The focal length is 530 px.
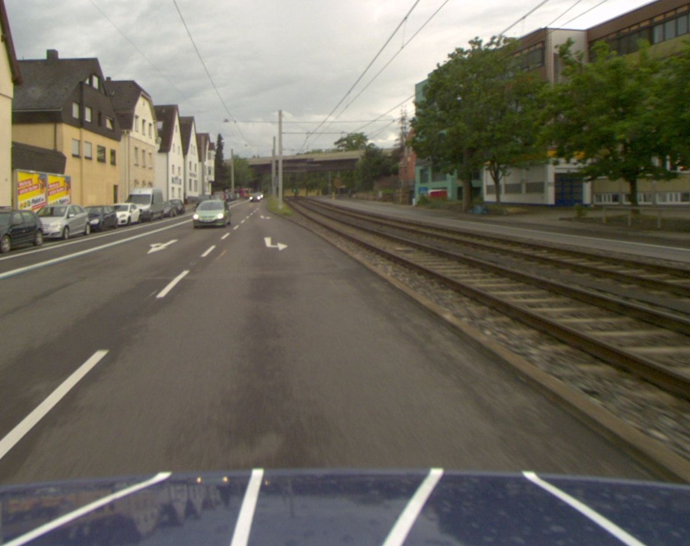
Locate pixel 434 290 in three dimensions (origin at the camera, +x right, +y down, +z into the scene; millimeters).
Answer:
(1555, 282, 10349)

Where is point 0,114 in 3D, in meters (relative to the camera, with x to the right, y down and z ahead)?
(-18.11, -8.15, 24.47)

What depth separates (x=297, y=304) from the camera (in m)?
9.27

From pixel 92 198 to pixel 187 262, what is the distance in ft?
94.5

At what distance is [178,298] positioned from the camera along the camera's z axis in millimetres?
8795

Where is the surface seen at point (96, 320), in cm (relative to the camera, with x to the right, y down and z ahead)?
(-365, 70, 737)

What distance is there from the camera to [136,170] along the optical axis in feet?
162

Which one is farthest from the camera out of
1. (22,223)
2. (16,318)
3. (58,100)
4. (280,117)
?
(280,117)

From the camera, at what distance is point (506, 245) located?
20.0 meters

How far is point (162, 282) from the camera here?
1053 cm

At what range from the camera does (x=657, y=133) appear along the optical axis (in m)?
25.3

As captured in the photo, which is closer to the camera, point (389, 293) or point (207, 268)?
point (389, 293)

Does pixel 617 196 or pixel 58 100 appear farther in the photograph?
pixel 617 196

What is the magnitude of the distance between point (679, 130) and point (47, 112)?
35.0 meters

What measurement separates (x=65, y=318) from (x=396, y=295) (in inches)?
215

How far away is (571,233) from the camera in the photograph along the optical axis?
2964 cm

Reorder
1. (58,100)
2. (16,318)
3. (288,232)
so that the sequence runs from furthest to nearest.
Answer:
(58,100) > (288,232) > (16,318)

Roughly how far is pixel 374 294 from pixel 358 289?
53 centimetres

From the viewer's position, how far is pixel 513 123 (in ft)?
149

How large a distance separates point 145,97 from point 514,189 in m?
38.8

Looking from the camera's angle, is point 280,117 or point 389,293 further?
point 280,117

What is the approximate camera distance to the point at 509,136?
44.5 meters

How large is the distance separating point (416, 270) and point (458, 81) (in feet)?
113
